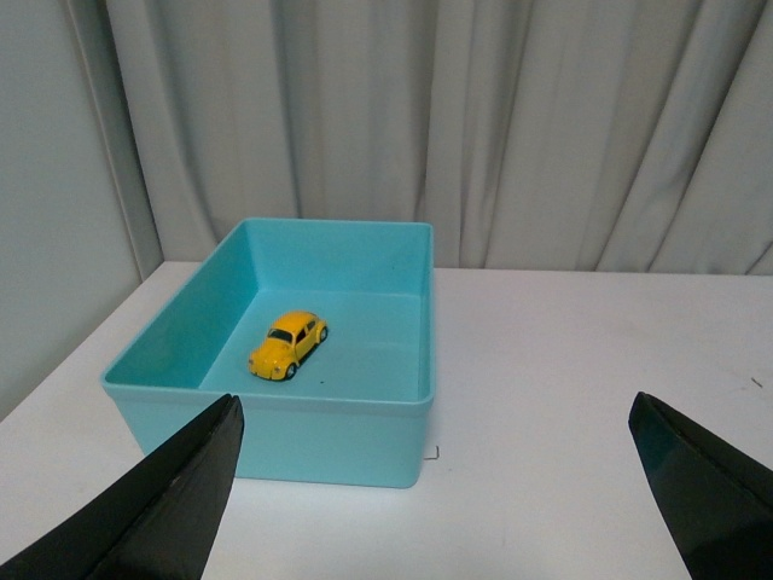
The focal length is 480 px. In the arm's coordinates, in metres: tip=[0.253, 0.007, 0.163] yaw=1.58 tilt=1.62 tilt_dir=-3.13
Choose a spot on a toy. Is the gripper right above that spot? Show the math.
Toy: at (288, 344)
Where the gripper would land: below the picture
Error right in the picture ≈ -0.100 m
Error up in the picture ≈ 0.320 m
Picture right, in the arm's axes = (cos(yaw), sin(yaw)) = (cos(1.58), sin(1.58)) = (-0.009, 1.000)
Picture up, in the arm's axes = (-sin(yaw), cos(yaw)) = (-1.000, -0.009)
Move = error right · picture right + error up · picture up = -0.100 · (-0.009, 1.000) + 0.320 · (-1.000, -0.009) = (-0.319, -0.103) m
Target = tip + move = (0.253, 0.007) + (-0.319, -0.103) = (-0.066, -0.096) m
Distance to move = √((-0.319)² + (-0.103)²) = 0.335 m
Lined up (within 0.02 m)? 0.335 ≥ 0.02, so no
